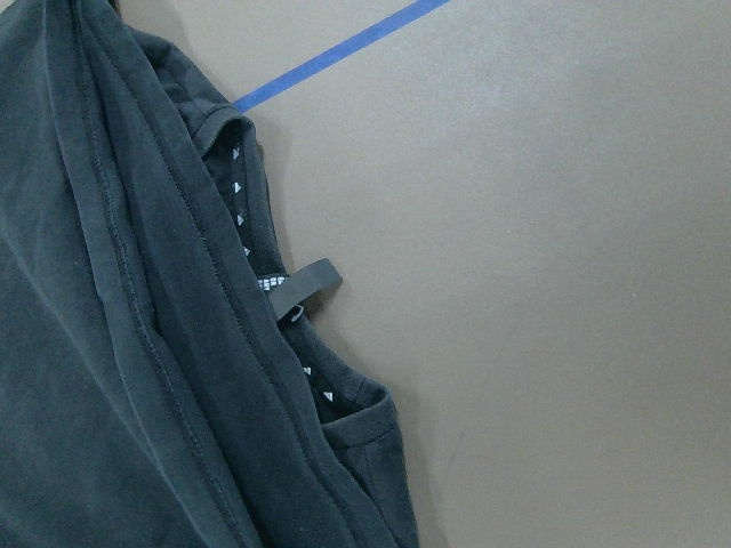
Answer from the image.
How distant is pixel x=597, y=271 from pixel x=264, y=473, in inches?
Answer: 7.7 in
Distance from pixel x=641, y=251 to pixel x=319, y=94, in inches?
Answer: 7.7 in
Checking: how far is pixel x=597, y=271 from my camera right now, in inches?
Answer: 10.1 in
Give the depth of pixel x=641, y=251 relative to the camera. Give it in inches.
Answer: 10.0 in
Any idea how far pixel x=168, y=207 is from pixel x=555, y=373, in inches?
Answer: 9.2 in
